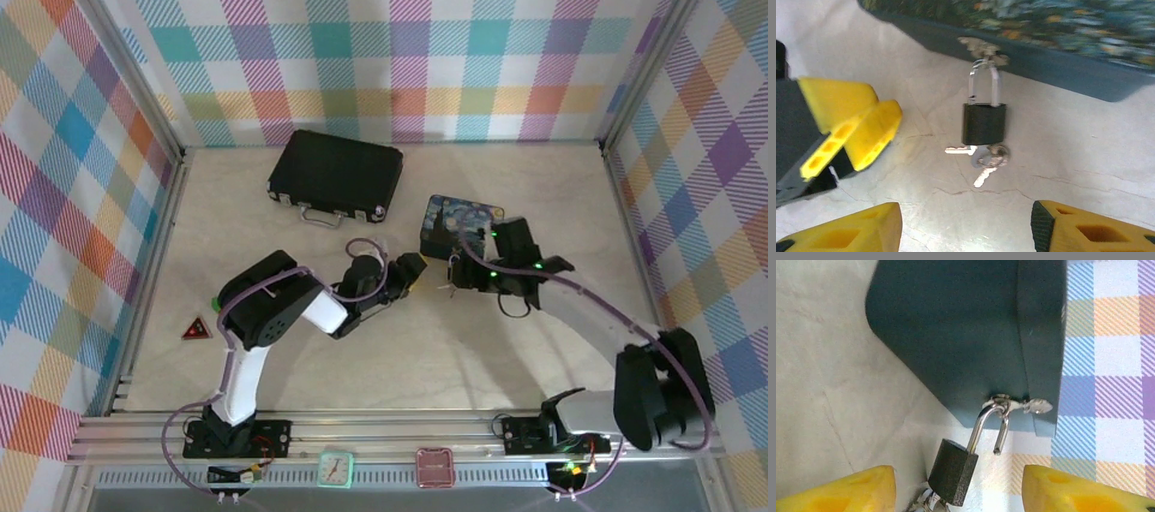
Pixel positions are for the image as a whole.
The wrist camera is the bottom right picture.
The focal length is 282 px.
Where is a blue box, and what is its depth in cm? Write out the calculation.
Position in the image: (960, 310)
Edges: (867, 319), (1066, 319)
Apparent size = 1066 - 867 = 199 px
Physical size ≈ 7.3 cm
Depth = focal length * physical size / apparent size = 282 * 7.3 / 199 = 10.3 cm
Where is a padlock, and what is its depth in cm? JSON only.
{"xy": [958, 472], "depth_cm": 14.8}
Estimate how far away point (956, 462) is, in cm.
15.0
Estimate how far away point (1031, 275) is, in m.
0.088
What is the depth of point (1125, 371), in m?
0.583
